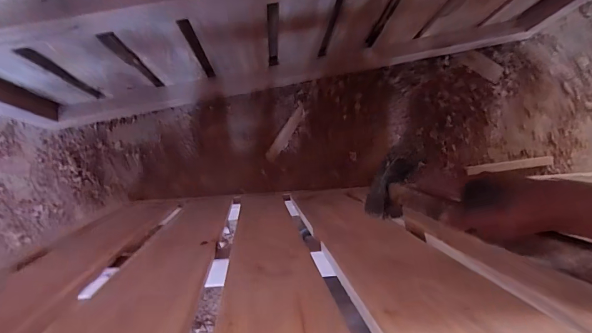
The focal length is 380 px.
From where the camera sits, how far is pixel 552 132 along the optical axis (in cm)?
114.7

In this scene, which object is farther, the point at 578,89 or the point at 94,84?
the point at 578,89

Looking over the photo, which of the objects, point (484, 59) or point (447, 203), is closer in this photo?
point (447, 203)

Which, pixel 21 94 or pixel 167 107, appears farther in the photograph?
pixel 167 107

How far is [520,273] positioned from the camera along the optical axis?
0.407 metres

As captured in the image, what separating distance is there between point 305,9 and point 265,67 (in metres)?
0.261

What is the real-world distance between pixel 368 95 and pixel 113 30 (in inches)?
26.49

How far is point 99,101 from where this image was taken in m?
0.961

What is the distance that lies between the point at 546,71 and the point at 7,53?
1334mm

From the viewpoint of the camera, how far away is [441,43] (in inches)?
40.71

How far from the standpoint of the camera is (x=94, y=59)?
751mm

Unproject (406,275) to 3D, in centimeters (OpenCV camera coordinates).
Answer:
(11.8, 11.5, 40.0)

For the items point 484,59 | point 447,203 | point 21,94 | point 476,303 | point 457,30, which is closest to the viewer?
point 476,303

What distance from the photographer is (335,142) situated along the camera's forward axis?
3.588 feet

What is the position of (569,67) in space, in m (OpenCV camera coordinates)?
(0.833, -0.300, 1.145)

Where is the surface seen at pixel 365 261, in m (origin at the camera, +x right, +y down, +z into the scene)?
(0.083, 0.113, 0.447)

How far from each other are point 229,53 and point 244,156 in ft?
1.064

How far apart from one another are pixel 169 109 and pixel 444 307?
3.019 ft

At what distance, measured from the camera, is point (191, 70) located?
35.29 inches

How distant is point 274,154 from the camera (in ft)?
3.546

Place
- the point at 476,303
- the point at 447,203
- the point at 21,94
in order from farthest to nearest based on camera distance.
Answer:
the point at 21,94 → the point at 447,203 → the point at 476,303

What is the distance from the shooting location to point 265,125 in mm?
1079

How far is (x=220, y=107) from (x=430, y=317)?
87.5 centimetres
